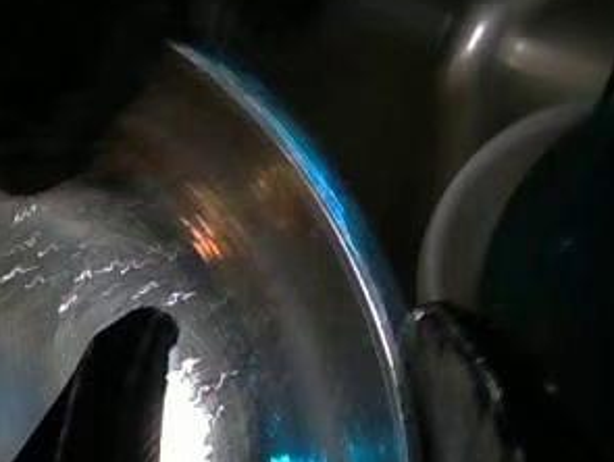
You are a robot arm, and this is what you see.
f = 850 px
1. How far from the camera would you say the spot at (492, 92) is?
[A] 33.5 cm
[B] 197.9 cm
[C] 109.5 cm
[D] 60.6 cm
D
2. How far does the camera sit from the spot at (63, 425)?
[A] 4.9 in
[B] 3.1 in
B
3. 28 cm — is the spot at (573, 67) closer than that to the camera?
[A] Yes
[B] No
B
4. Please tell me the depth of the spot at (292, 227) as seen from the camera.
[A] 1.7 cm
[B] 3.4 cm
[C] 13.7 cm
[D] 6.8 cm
C
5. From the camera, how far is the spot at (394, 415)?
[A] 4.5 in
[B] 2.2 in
A
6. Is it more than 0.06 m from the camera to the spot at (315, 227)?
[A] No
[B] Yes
B
